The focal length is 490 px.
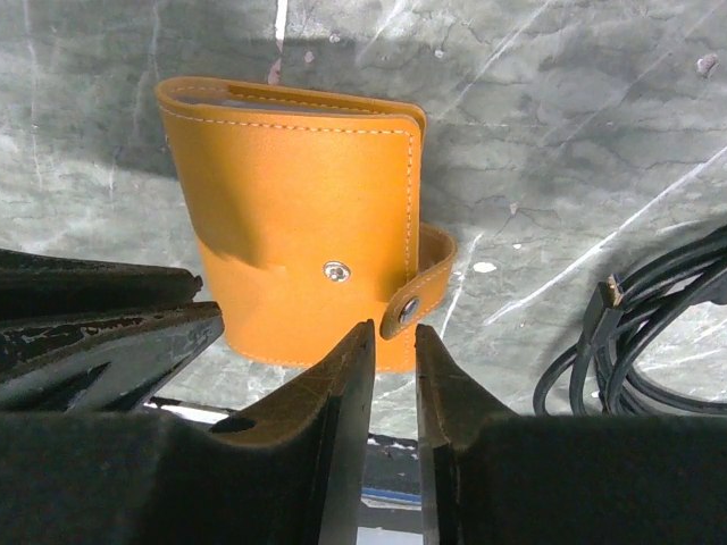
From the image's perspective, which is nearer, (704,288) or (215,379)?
(704,288)

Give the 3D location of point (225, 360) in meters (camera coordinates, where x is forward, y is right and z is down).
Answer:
(0.241, -0.065, 0.042)

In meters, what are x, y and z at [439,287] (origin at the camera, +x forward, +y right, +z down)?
(0.163, 0.025, 0.005)

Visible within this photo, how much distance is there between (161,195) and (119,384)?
76 mm

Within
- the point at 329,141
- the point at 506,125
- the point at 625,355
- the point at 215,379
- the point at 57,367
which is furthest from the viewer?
the point at 215,379

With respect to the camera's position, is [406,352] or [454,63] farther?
[406,352]

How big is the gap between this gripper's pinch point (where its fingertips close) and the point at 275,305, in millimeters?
45

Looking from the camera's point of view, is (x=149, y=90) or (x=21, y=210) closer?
(x=149, y=90)

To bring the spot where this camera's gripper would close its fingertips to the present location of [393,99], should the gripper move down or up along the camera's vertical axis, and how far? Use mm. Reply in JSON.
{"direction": "up", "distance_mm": 69}

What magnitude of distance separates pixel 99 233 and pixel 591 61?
17.8 centimetres

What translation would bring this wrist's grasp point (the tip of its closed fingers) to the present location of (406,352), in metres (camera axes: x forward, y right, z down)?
(0.031, 0.007, 0.011)

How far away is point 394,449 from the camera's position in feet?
0.942

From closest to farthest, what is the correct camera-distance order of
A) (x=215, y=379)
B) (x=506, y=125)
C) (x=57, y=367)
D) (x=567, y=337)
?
(x=57, y=367) → (x=506, y=125) → (x=567, y=337) → (x=215, y=379)

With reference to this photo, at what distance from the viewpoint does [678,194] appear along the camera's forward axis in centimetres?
15.6

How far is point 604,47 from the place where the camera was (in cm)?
12.8

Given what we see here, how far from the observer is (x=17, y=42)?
14.6 cm

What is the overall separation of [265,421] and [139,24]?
0.392 ft

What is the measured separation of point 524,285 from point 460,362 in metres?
0.055

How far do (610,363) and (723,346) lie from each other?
0.062 metres

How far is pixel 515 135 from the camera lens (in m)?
0.149

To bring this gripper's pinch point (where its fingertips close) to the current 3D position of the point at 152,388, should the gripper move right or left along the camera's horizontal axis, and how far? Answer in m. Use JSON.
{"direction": "left", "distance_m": 0.066}

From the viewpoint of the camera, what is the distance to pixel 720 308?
18.9cm

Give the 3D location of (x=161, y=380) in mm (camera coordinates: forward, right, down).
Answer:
(139, -54, 29)

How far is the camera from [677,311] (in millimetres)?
164

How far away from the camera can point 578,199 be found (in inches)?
6.36

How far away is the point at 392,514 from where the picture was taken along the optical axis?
0.339 m

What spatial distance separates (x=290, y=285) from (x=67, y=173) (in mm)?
86
